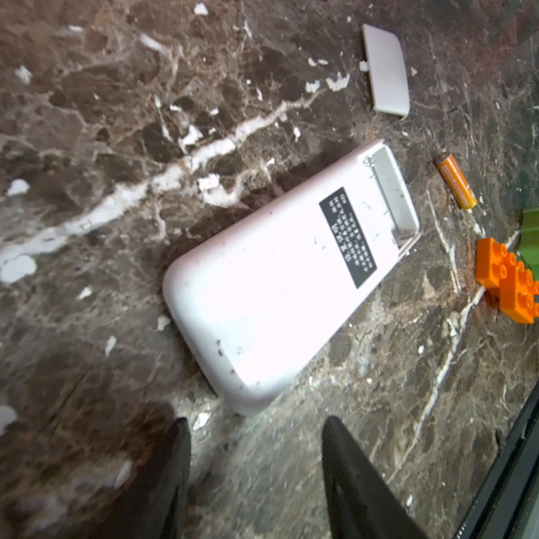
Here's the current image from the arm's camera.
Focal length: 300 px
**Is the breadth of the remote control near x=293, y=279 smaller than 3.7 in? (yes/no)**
yes

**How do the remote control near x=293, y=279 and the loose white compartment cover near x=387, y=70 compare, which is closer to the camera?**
the remote control

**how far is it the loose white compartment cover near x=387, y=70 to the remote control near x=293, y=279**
about 0.150 m

